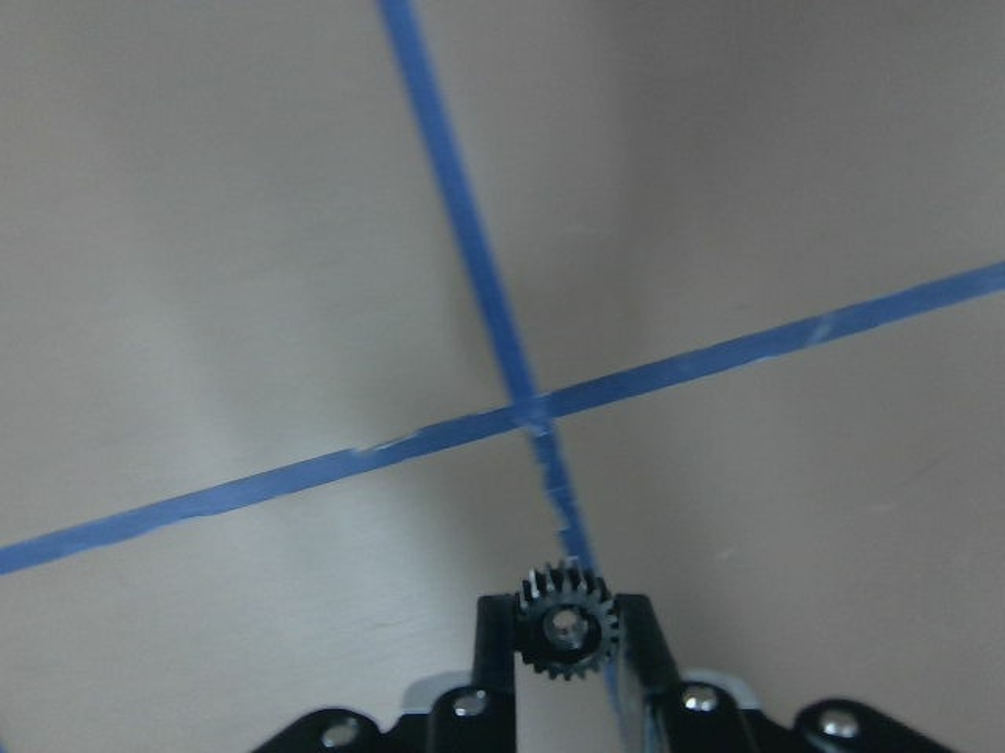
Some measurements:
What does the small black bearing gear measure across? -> ~2.1 centimetres
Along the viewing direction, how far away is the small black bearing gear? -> ~14.9 centimetres
